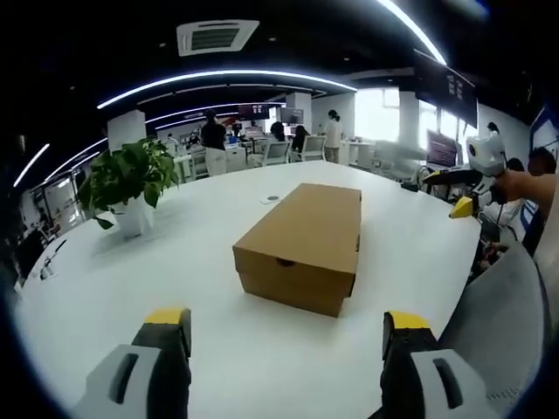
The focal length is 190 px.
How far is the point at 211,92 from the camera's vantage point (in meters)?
4.024

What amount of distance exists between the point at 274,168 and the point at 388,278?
0.985m

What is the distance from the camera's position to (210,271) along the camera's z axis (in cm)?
31.9

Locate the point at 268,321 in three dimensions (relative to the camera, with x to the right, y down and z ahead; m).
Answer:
(-0.027, 0.130, 0.230)

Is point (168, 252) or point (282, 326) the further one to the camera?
point (168, 252)

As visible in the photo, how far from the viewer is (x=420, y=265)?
0.303 m

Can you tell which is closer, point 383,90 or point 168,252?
point 168,252

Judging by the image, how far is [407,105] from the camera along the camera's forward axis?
307.7 centimetres

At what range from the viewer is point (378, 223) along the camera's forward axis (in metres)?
0.458

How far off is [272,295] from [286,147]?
282.4 cm

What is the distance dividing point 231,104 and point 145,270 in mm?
6618

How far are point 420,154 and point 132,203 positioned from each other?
189.88 inches

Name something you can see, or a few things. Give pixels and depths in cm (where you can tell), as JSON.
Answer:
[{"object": "potted plant", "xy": [131, 179]}, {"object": "round white table", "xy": [131, 288]}, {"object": "shoe box", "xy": [301, 247], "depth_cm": 22.6}]

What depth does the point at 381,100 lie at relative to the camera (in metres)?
3.623

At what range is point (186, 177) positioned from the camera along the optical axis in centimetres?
291.4

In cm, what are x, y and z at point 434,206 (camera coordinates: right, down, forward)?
(59.5, -8.7, 57.4)

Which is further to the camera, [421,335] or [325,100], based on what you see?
[325,100]

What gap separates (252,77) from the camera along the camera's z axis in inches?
139.58
